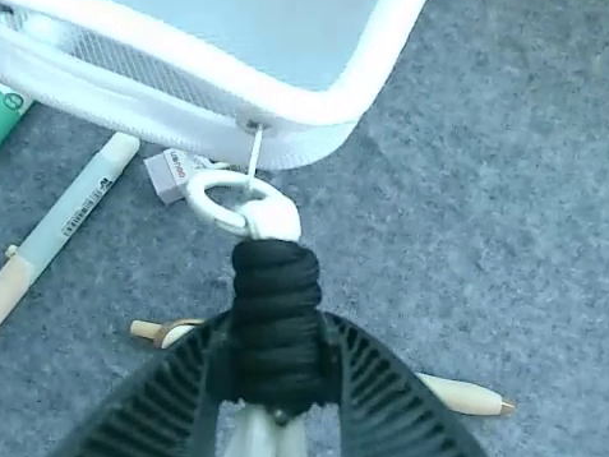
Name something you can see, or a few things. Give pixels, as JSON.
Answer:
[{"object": "black cord", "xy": [272, 294]}]

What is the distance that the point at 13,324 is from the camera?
226 millimetres

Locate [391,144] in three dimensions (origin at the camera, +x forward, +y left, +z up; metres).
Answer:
(0.242, -0.037, 0.035)

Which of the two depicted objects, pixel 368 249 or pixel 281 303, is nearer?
pixel 281 303

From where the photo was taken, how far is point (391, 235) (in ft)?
0.766

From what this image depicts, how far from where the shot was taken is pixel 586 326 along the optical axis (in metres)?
0.227

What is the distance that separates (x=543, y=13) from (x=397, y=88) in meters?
0.077

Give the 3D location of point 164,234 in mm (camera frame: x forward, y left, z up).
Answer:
(233, 57, -2)

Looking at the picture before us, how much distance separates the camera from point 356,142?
0.242 metres

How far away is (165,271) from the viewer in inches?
9.07

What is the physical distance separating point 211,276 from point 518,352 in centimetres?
12.4

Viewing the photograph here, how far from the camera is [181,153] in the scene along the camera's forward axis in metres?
0.225

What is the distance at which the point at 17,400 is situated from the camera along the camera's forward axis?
220 millimetres

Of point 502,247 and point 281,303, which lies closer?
point 281,303

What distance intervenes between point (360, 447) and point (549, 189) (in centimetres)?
18.5

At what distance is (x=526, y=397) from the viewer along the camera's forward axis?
0.727ft

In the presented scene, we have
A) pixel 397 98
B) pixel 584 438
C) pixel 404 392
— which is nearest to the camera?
pixel 404 392

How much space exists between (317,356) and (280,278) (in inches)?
0.67
